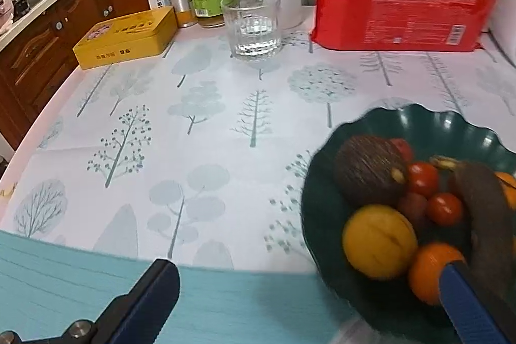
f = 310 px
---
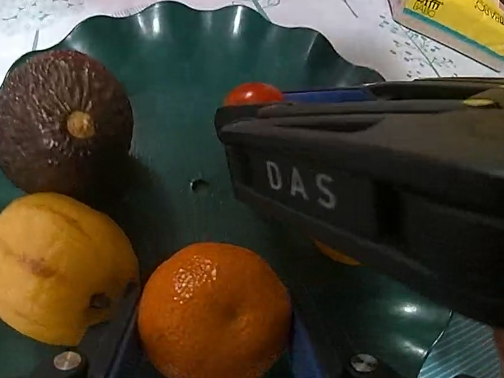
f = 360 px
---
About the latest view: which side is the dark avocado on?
left
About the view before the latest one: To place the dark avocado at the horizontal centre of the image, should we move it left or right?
left
